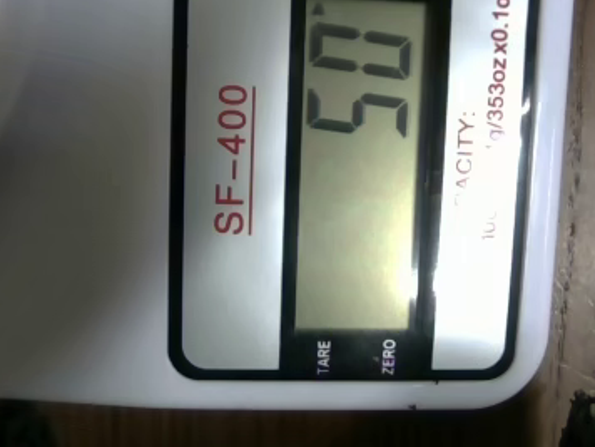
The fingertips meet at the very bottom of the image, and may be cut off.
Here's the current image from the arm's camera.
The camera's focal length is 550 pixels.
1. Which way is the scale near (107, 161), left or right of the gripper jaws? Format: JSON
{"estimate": "left"}
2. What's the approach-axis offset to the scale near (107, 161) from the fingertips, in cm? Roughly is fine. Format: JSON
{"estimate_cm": 1}
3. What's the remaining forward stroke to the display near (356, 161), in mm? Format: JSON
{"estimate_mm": 13}
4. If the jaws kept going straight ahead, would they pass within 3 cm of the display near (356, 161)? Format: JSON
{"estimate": false}
